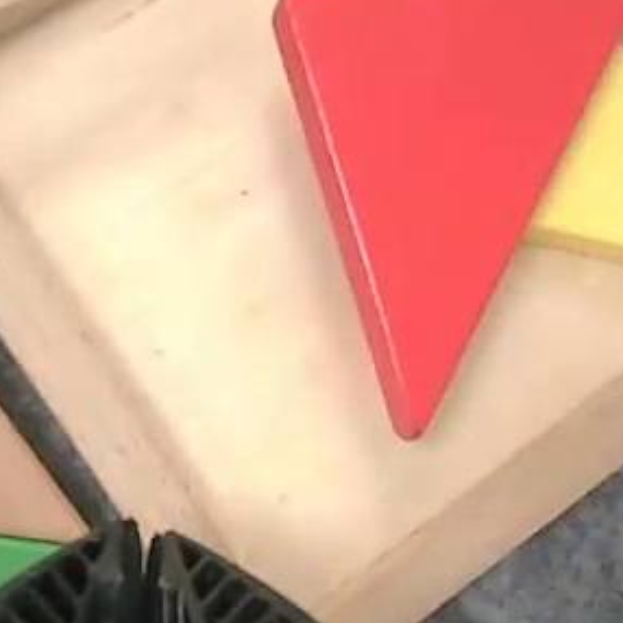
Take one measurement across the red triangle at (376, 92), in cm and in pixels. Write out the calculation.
True span ≈ 4.9 cm
Edge pixels: (280, 44), (547, 177)
Span in pixels = √((547 - 280)² + (177 - 44)²) = 298 px
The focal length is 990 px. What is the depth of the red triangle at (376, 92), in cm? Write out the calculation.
Distance = focal length × true span / span in pixels = 990 × 4.9 / 298 = 16.3 cm
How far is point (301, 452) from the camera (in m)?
0.167
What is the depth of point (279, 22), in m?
0.160
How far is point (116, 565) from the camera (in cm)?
12.1
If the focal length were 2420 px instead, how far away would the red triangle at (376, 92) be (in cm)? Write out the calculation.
Distance = focal length × true span / span in pixels = 2420 × 4.9 / 298 = 39.8 cm
